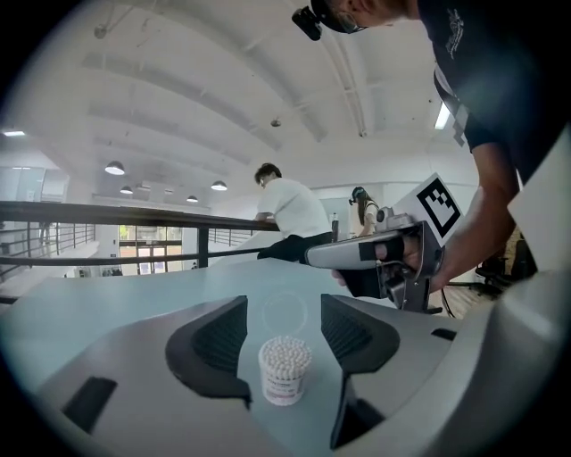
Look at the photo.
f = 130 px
How far away from the viewer does the surface at (260, 304) sit? Measure in metres. Around 0.34 m
Which has the lower depth value, the surface at (359, 140) or the surface at (203, 181)? The surface at (359, 140)
Which is farther from the spot the photo was taken from, the surface at (273, 107) or the surface at (215, 148)? The surface at (215, 148)
Is distance camera to the surface at (335, 120) smaller than 2 m? Write 1 for yes and 0 for no. 0
Quick one: depth of the surface at (384, 154)? Measure in metres. Around 2.47 m
So how far is the surface at (215, 148) from the surface at (203, 181)? Measure in metres. Around 2.07 m
